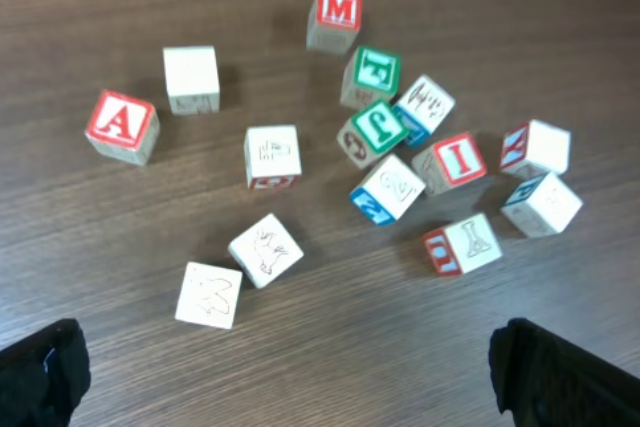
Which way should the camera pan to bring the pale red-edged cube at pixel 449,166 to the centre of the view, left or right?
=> right
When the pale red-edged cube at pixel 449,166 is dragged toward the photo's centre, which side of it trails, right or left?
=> right
